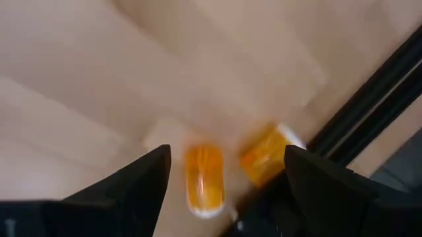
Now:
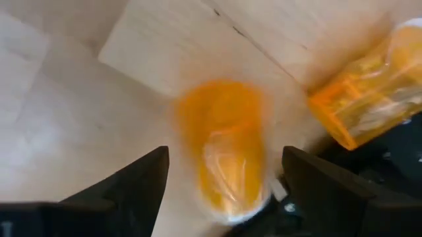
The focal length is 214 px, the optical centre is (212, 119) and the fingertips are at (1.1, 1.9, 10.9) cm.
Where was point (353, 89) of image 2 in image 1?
[259, 156]
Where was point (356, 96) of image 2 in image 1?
[259, 159]
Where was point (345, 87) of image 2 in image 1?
[253, 154]
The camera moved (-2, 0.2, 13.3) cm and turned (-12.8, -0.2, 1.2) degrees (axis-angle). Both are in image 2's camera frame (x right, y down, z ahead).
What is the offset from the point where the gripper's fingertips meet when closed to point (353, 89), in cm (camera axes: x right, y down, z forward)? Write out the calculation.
Match in image 1: (259, 156)
Lens distortion: small
Without the rotation = (259, 156) rotated by (12.8, 0.2, -1.2) degrees = (259, 107)
Shift in x = 259 - 353 = -94 px
Pixels from centre = 259 - 212 = 47 px
Depth = (focal length × move right - pixels from centre × move ahead) / shift = (214 × (-2) - 47 × 13.3) / (-94) = (-428 - 625.1) / (-94) = -1053.1 / (-94) = 11.2 cm
Right of the camera = (x - centre x) × depth / focal length = (353 - 212) × 11.2 / 214 = 7.4 cm
Down from the camera = (y - centre y) × depth / focal length = (89 - 119) × 11.2 / 214 = -1.6 cm
Offset = (right, down, depth) - fingertips = (7.4, -1.6, 11.2) - (1.1, 1.9, 10.9) = (6.3, -3.5, 0.3) cm
Between the fingers? no
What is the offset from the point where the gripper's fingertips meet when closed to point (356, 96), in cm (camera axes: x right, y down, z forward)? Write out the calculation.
Match in image 1: (259, 159)
Lens distortion: small
Without the rotation = (259, 159) rotated by (12.8, 0.2, -1.2) degrees = (259, 110)
Shift in x = 259 - 356 = -97 px
Pixels from centre = 259 - 212 = 47 px
Depth = (focal length × move right - pixels from centre × move ahead) / shift = (214 × (-2) - 47 × 13.3) / (-97) = (-428 - 625.1) / (-97) = -1053.1 / (-97) = 10.9 cm
Right of the camera = (x - centre x) × depth / focal length = (356 - 212) × 10.9 / 214 = 7.3 cm
Down from the camera = (y - centre y) × depth / focal length = (96 - 119) × 10.9 / 214 = -1.2 cm
Offset = (right, down, depth) - fingertips = (7.3, -1.2, 10.9) - (1.1, 1.9, 10.9) = (6.2, -3.1, 0.0) cm
Between the fingers? no
